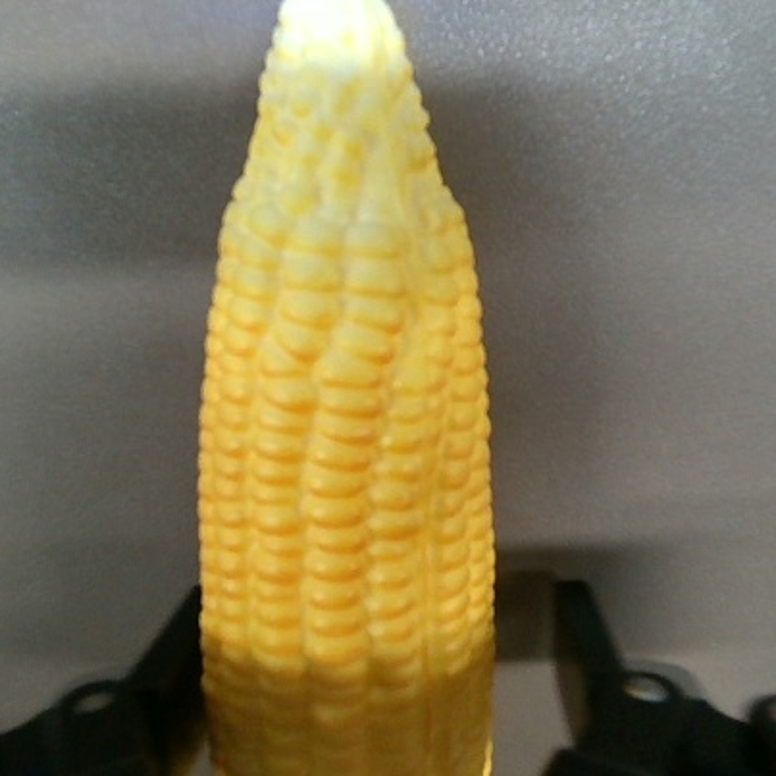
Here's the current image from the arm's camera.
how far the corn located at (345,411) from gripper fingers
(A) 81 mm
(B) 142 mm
(A)

